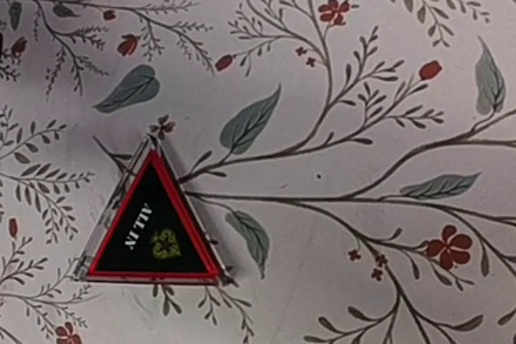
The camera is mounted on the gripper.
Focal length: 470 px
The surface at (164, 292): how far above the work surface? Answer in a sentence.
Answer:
Its height is 0.0 cm.
